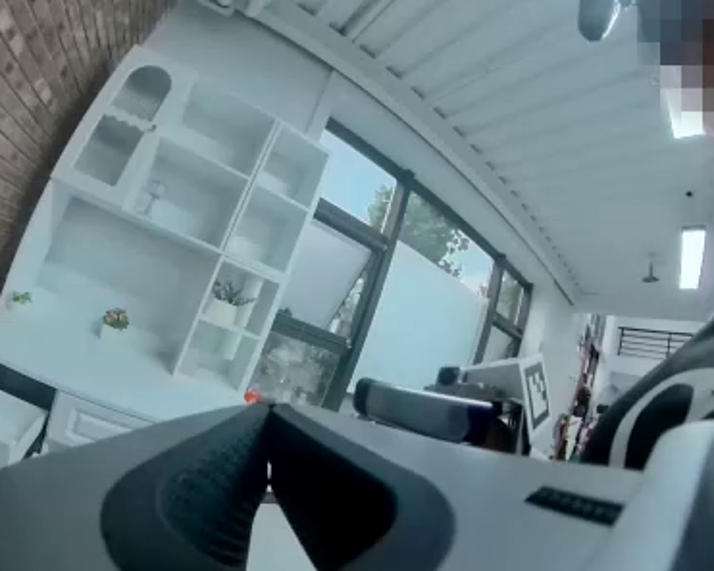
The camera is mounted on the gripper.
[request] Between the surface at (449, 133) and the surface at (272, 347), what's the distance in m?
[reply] 2.12 m
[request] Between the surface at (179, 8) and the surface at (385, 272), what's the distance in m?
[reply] 2.29 m
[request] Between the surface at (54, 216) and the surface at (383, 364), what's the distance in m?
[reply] 2.40 m
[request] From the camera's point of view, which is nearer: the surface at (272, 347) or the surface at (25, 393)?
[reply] the surface at (25, 393)
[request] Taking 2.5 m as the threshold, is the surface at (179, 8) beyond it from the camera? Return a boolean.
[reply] false
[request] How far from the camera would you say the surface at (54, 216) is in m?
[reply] 0.70 m
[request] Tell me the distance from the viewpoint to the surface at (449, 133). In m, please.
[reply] 2.24 m
